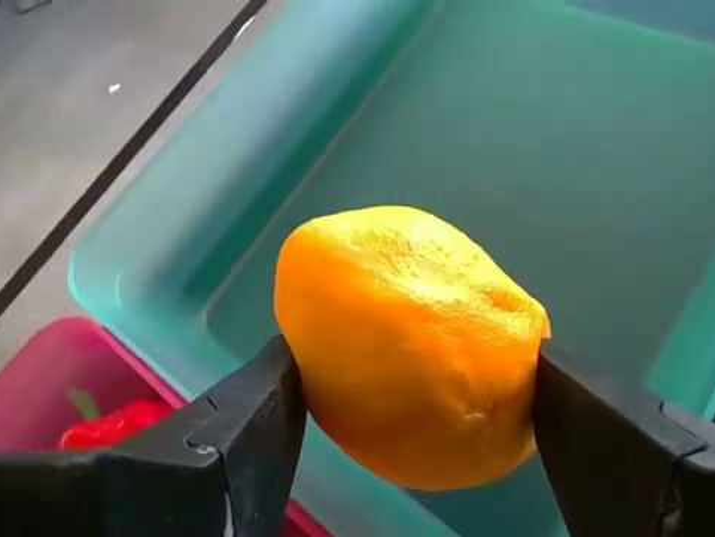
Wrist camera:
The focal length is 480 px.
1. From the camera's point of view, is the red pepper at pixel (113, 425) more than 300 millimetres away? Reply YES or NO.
NO
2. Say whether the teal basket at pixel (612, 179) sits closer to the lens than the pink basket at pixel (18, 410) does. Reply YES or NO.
NO
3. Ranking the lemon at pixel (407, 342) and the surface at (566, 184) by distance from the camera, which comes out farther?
the surface at (566, 184)
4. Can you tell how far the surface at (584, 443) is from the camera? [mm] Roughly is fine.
around 77 millimetres
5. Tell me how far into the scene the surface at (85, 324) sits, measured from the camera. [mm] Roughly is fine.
around 148 millimetres
